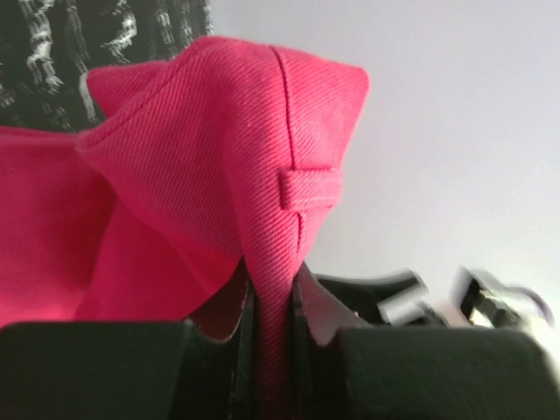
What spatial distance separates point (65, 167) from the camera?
8.87 inches

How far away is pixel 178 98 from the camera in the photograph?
0.357 feet

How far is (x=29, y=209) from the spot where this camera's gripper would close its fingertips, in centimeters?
17.4

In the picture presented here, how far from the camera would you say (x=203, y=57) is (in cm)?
10.4

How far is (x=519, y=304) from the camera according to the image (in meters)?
0.297

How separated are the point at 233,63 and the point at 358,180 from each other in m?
0.627

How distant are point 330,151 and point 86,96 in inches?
13.67

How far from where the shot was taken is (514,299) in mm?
292

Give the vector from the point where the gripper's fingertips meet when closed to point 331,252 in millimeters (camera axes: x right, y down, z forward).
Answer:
(114, 69, 621)

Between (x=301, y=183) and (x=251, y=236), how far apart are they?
2.2 centimetres

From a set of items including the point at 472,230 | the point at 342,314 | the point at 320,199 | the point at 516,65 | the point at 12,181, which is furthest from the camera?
the point at 472,230

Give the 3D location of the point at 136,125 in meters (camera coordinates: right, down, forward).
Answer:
(-0.047, -0.029, 0.111)

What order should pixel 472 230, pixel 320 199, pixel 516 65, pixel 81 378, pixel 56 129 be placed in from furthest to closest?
1. pixel 472 230
2. pixel 516 65
3. pixel 56 129
4. pixel 320 199
5. pixel 81 378

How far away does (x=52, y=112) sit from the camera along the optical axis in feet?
1.052

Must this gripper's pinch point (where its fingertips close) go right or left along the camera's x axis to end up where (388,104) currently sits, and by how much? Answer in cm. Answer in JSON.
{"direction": "right", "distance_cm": 20.6}

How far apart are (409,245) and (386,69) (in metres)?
0.358

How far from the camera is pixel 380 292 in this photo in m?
0.359

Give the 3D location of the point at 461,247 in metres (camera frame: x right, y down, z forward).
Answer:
(0.376, 0.071, 0.706)

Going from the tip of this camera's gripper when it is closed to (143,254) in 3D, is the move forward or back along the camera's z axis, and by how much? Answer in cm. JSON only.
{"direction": "forward", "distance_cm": 2.2}

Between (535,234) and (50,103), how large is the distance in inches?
31.95

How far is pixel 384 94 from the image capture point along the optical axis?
639 mm

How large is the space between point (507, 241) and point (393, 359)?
0.789 m

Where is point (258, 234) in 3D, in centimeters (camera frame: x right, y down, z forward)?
(-0.7, 0.6, 10.1)

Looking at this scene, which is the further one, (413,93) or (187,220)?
(413,93)

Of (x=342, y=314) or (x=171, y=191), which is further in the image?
(x=171, y=191)

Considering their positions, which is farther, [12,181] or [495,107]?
[495,107]

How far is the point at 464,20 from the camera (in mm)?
573
